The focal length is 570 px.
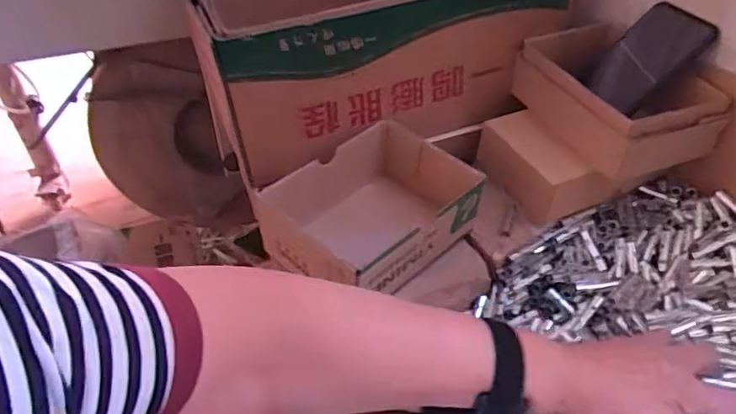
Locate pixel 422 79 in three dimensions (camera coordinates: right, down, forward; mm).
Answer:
(59, -138, 615)

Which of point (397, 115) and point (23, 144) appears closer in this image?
point (397, 115)

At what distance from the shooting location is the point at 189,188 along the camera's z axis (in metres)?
1.158

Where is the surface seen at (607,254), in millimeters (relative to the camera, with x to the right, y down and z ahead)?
(243, 48, 575)

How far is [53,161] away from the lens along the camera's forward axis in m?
1.400

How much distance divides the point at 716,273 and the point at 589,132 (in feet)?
0.592

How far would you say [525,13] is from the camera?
1.996ft

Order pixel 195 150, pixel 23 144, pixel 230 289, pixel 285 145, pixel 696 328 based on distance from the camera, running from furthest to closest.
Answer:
1. pixel 23 144
2. pixel 195 150
3. pixel 285 145
4. pixel 696 328
5. pixel 230 289

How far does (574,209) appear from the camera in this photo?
591 millimetres

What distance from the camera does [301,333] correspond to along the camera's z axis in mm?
349

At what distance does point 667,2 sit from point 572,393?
1.417 ft

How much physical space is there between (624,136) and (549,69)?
116mm

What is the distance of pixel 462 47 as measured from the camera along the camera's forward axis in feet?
2.003

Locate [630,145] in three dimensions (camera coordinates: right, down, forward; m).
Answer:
(0.243, -0.057, 0.526)

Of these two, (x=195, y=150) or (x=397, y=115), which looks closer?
(x=397, y=115)

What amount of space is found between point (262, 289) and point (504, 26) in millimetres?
420

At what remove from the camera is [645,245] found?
0.579 meters

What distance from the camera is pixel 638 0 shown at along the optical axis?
0.632 m

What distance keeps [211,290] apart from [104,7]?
56.7 centimetres

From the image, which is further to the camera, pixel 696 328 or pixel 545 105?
pixel 545 105

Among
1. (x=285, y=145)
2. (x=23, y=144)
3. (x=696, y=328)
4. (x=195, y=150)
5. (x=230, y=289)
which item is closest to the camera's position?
(x=230, y=289)

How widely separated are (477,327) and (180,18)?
58.5 centimetres

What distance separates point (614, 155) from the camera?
0.542 m
